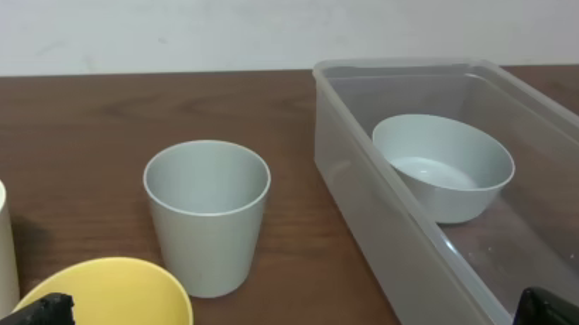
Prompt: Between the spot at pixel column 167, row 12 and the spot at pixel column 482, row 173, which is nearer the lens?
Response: The spot at pixel column 482, row 173.

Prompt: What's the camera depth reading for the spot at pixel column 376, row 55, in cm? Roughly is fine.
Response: 65 cm.

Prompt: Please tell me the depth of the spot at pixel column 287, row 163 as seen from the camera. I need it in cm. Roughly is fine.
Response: 45 cm.

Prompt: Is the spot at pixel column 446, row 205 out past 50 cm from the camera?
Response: No.

